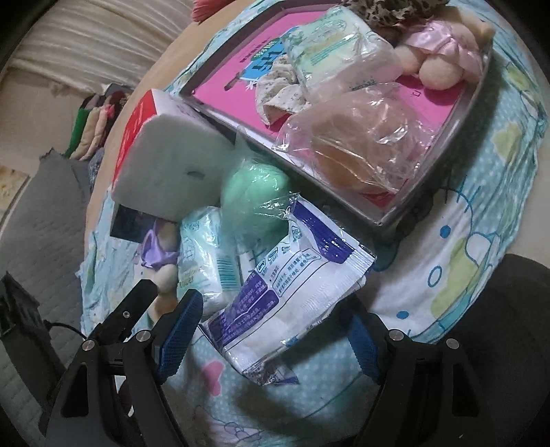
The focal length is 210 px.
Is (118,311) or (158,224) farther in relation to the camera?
(158,224)

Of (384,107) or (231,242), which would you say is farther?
(231,242)

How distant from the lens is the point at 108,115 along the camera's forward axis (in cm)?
115.7

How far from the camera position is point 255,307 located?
97 millimetres

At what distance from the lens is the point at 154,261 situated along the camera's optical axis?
15.6cm

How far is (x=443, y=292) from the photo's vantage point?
7.3 cm

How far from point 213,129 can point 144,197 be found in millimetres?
72

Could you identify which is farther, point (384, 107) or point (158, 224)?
point (158, 224)

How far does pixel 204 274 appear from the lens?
0.443 ft

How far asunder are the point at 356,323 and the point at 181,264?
12.6 cm

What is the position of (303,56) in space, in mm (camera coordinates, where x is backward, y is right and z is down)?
(-88, 18, -102)

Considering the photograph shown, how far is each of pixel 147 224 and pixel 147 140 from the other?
125 mm

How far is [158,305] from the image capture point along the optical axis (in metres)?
0.158

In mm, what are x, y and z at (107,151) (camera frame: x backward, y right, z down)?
(-859, -923, -474)

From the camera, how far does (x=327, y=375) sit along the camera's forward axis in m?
0.096

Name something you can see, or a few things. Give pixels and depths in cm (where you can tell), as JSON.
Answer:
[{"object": "bagged tan sponge", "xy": [357, 147], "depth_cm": 6.8}, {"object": "pink-bottomed tray", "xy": [434, 108]}, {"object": "white-and-purple wipes packet", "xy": [292, 289], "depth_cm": 8.6}, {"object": "bagged green sponge", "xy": [254, 192], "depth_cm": 10.4}, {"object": "crumpled floral rag", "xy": [282, 89], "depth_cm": 12.2}, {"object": "wrapped tissue pack", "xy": [329, 45]}]

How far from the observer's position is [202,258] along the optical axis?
0.139 metres

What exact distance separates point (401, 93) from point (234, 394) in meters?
0.241
